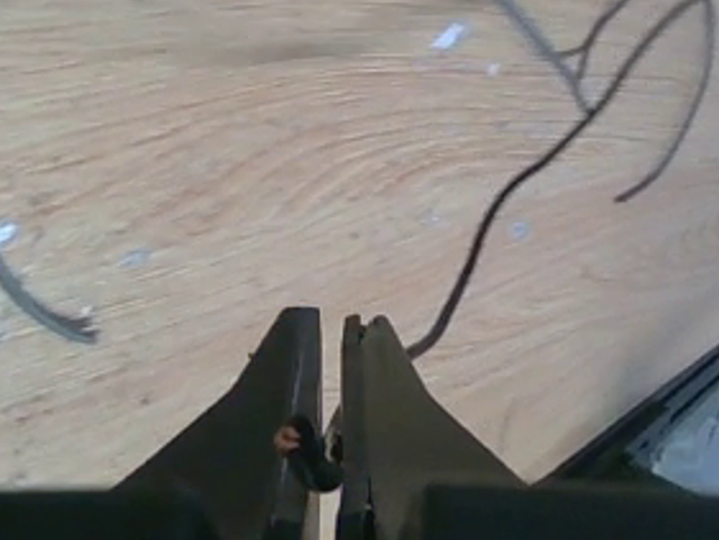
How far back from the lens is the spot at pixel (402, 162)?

Approximately 31.2 centimetres

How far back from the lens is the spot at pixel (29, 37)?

Approximately 18.5 centimetres

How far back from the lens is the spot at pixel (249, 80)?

Approximately 24.0 centimetres

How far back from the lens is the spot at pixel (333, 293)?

Approximately 30.8 centimetres

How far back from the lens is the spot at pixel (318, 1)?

Approximately 24.9 centimetres

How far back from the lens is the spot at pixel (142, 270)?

Approximately 23.6 centimetres

